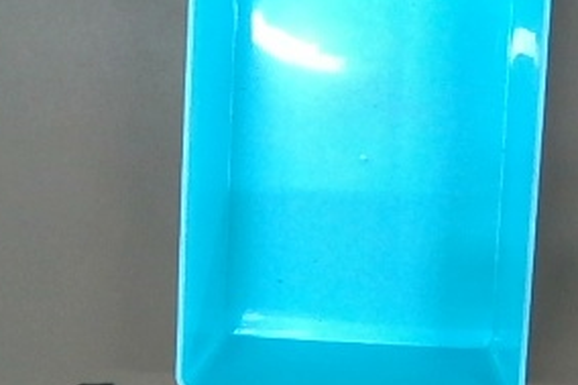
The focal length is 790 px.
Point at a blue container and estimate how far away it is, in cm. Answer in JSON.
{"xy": [367, 70], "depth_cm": 63.0}
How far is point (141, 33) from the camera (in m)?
0.626
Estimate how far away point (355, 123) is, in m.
0.633
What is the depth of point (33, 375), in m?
0.644
